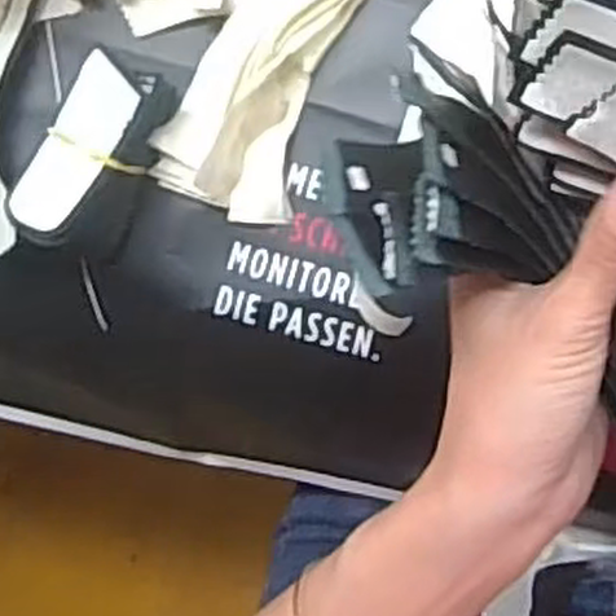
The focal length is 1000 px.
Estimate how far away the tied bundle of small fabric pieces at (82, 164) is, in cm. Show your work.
Endpoints: (137, 70), (48, 247)
True span ≈ 8.0 cm
Span in pixels = sqrt((137 - 48)^2 + (247 - 70)^2) = 198 px
Distance = focal length * true span / span in pixels = 1000 * 8.0 / 198 = 40.4 cm
